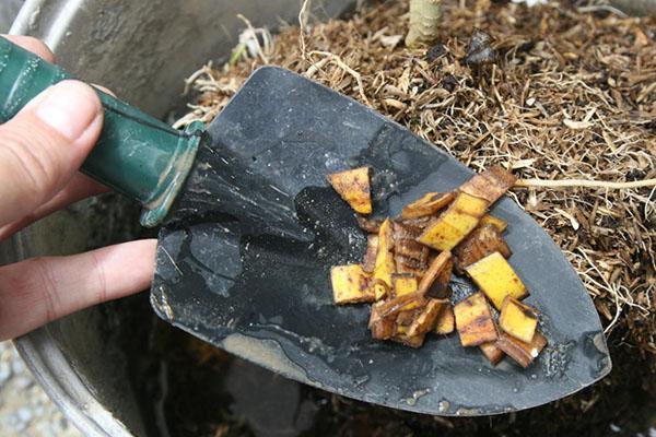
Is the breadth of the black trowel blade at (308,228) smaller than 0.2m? yes
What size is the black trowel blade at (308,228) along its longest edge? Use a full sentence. The length of the black trowel blade at (308,228) is about 0.145m.
